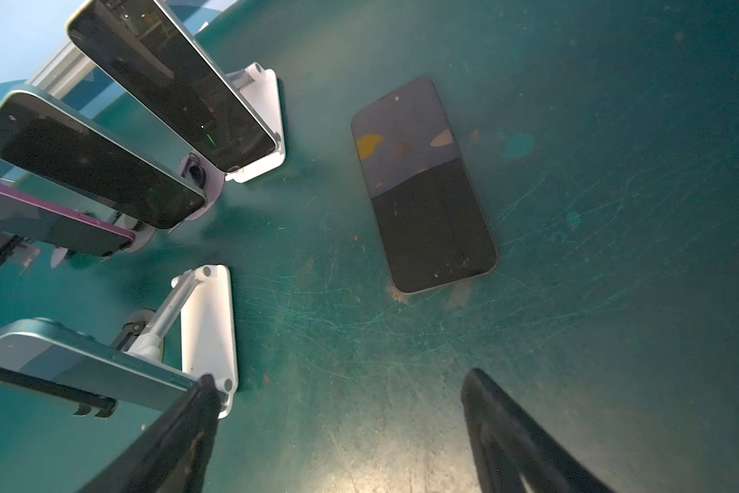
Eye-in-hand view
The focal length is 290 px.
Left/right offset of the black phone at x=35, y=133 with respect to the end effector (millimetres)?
211mm left
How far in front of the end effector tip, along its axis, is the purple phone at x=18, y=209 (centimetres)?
17.3cm
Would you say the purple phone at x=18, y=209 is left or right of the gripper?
left
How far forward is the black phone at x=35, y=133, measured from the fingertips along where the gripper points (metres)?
0.148m
